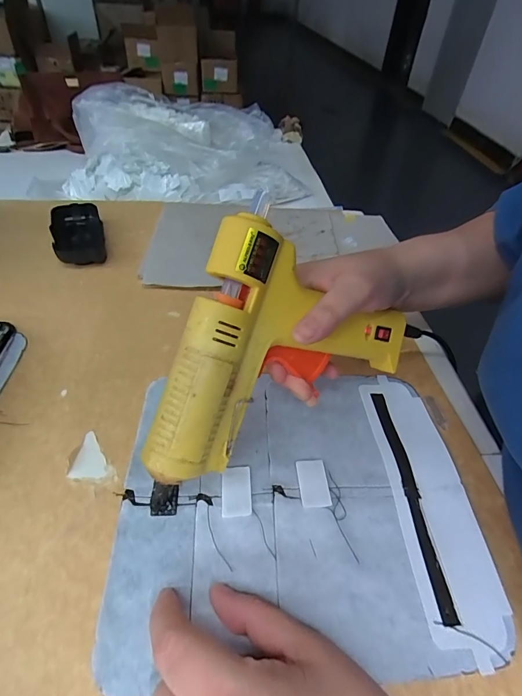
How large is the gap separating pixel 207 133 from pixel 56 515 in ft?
2.353

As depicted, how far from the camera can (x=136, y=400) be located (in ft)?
0.976

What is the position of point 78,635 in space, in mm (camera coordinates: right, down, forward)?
(-94, 147, 190)

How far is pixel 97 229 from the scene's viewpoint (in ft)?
1.514

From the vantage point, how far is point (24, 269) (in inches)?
15.63

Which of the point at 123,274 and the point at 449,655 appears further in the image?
the point at 123,274

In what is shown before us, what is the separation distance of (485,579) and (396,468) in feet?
0.250

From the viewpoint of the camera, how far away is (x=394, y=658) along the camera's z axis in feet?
0.624

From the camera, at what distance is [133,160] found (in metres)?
0.604

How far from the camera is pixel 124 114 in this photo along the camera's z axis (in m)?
0.645

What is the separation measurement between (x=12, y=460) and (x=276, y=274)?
0.219 m

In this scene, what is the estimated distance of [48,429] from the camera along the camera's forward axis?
0.897ft

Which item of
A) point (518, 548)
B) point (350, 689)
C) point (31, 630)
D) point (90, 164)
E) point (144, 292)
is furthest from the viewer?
point (90, 164)

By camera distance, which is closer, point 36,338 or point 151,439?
point 151,439

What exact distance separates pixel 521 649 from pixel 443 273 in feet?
0.800

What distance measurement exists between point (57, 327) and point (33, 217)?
221 mm

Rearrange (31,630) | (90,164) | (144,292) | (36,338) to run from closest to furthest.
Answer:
1. (31,630)
2. (36,338)
3. (144,292)
4. (90,164)

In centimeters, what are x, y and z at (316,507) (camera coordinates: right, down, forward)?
(3.5, 10.0, 23.3)

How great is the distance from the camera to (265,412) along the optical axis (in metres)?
0.292

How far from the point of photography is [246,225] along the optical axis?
0.213 m

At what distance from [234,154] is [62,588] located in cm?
63.6

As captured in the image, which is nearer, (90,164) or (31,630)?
(31,630)

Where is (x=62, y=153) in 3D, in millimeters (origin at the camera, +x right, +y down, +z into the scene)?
(-450, -441, 844)
